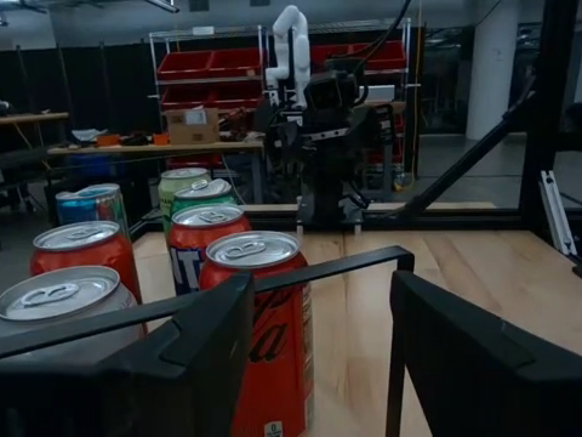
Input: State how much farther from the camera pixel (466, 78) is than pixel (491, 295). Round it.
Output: It's 176in farther away.
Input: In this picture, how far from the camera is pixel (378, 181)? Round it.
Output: Depth: 138in.
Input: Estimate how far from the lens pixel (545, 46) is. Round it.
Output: It's roughly 24in from the lens.
